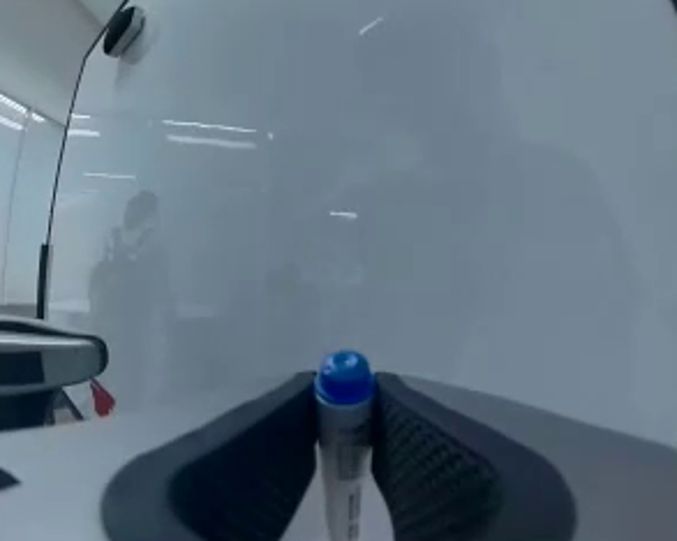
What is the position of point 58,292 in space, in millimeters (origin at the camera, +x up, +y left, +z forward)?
(-74, 642, 692)

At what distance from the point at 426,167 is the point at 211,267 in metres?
0.202

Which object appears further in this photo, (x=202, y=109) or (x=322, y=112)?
(x=202, y=109)

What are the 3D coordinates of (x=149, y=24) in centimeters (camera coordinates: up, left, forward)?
(41.0, 33.4, 46.1)

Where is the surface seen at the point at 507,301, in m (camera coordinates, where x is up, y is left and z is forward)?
(-0.016, -0.077, 0.152)

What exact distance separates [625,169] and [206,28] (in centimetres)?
42.1

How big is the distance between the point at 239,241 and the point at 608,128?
25.0 centimetres

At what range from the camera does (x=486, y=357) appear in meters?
0.158

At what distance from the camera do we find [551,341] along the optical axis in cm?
14.0

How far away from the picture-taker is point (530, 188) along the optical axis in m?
0.143

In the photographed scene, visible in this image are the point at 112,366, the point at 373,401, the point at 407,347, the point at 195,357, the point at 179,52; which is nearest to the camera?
the point at 373,401

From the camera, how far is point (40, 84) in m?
2.171

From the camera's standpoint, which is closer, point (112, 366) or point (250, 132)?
point (250, 132)

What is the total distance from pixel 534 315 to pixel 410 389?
0.257 ft

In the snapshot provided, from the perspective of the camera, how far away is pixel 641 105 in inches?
4.33

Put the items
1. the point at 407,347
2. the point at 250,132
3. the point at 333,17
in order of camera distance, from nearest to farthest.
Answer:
the point at 407,347 < the point at 333,17 < the point at 250,132

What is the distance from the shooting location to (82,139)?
25.47 inches

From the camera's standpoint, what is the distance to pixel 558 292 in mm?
138

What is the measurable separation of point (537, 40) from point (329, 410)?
187 mm

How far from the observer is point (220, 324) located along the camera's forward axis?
0.928 ft

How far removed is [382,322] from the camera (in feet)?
0.629

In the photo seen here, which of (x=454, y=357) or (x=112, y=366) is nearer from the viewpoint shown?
(x=454, y=357)

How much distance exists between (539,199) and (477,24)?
10.4cm
